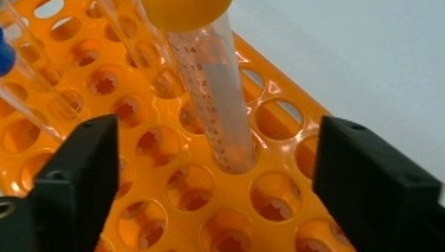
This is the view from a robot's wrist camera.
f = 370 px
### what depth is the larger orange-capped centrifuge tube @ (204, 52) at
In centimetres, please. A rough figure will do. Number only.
9

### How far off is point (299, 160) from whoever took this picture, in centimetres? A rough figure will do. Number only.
14

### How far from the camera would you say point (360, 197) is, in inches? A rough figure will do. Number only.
3

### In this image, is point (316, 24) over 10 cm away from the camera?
yes

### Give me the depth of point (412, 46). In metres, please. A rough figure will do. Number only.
0.22

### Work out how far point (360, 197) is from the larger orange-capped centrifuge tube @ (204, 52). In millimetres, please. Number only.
47

